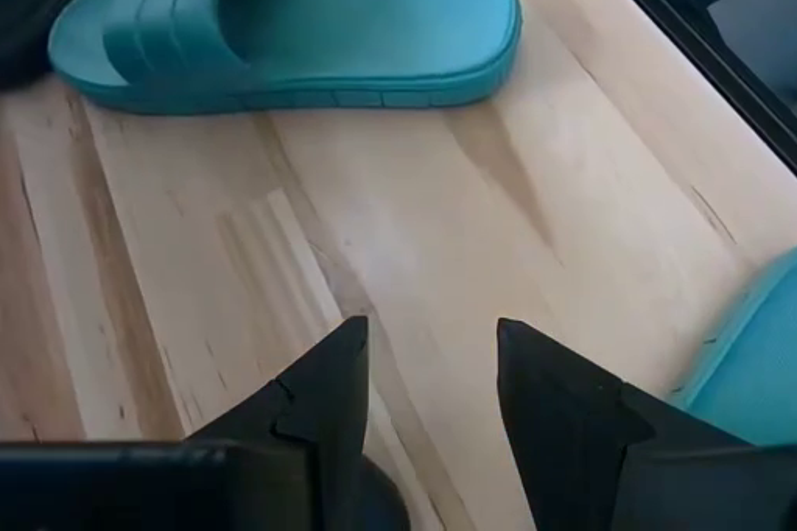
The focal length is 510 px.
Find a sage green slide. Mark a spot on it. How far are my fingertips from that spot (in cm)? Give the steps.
Where the fingertips would meet: pixel (441, 343), depth: about 11.0 cm
Sage green slide: pixel (178, 41), depth: about 24.2 cm
Ahead = object depth - fingertip depth = 24.2 - 11.0 = 13.2 cm
Right of the fingertips: about -11.5 cm
Down from the fingertips: about -12.2 cm
Distance = sqrt(ahead^2 + right^2 + down^2) = sqrt(13.2^2 + (-11.5)^2 + (-12.2)^2) = 21.3 cm
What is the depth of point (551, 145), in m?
0.265
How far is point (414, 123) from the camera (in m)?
0.276
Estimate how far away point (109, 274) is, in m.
0.262
